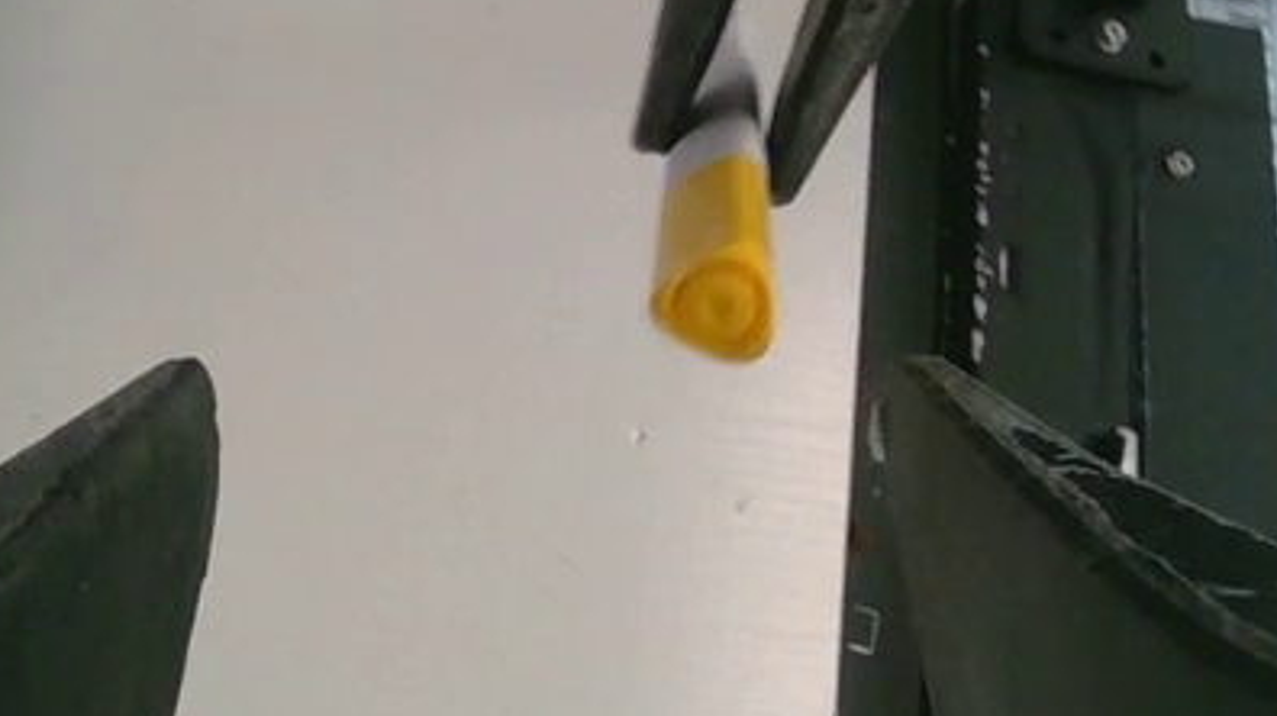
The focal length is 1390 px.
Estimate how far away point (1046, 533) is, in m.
0.10
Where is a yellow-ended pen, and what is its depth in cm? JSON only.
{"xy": [714, 256], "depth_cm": 13.3}
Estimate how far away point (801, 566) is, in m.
0.43
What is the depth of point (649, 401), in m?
0.44
